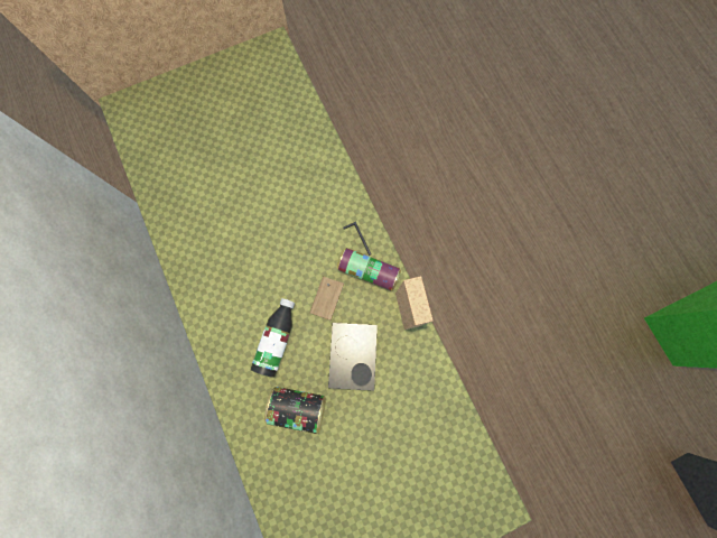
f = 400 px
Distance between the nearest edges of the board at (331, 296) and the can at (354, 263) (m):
0.024
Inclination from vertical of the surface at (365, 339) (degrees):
90
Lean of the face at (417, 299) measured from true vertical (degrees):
90
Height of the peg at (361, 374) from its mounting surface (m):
0.043
